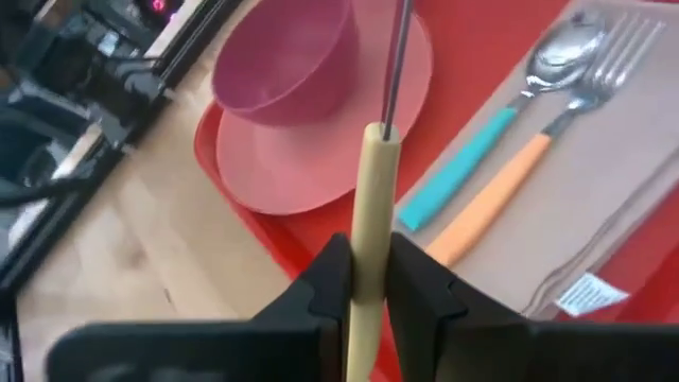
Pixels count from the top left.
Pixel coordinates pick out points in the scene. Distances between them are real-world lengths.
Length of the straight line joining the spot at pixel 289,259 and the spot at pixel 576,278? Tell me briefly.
Straight line: 19.6 centimeters.

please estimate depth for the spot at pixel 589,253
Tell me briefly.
Its depth is about 19.9 centimeters.

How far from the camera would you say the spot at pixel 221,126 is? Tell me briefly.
39.7 centimeters, roughly.

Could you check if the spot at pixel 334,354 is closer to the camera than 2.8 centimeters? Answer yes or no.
No.

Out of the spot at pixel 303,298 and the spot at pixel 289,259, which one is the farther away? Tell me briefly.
The farther one is the spot at pixel 289,259.

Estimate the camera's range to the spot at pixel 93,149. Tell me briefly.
Close to 55.6 centimeters.

